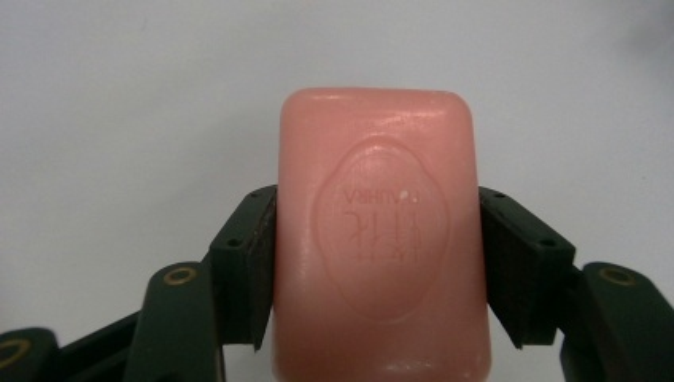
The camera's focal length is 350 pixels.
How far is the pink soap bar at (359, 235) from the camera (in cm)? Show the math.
Physical size ≈ 4.8 cm
Edge pixels: (277, 235), (480, 235)
Apparent size = 480 - 277 = 203 px
Distance = focal length · physical size / apparent size = 350 · 4.8 / 203 = 8.3 cm
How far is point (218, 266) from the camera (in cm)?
6.7
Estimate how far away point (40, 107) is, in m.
0.156
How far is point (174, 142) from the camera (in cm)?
15.5
